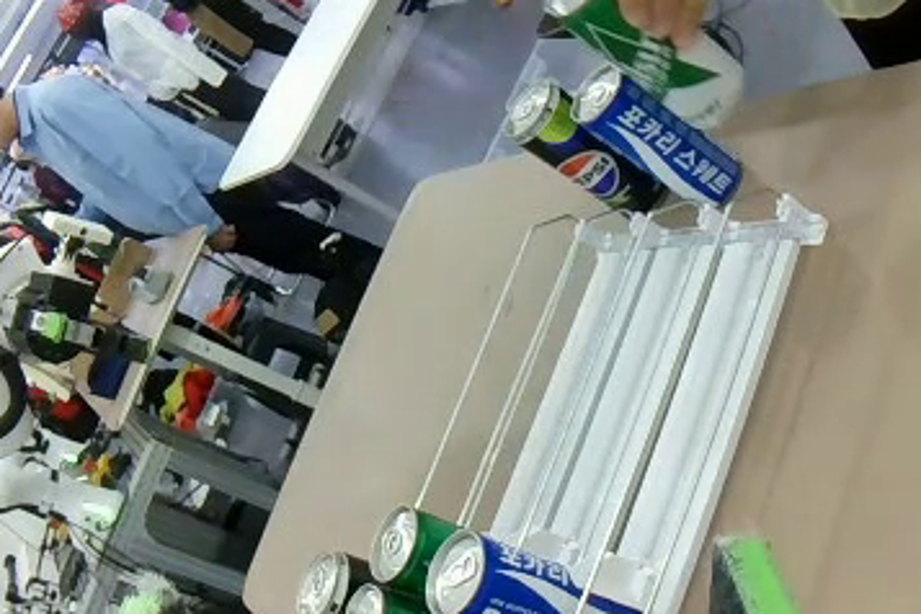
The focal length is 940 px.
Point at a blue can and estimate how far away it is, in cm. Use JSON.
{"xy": [615, 107], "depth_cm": 64.0}
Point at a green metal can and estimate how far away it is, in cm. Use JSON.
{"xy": [408, 537], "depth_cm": 56.9}
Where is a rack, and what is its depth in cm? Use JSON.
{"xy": [628, 383], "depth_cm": 68.7}
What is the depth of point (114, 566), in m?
2.49
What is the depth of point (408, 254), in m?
1.14
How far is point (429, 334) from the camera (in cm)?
99.7
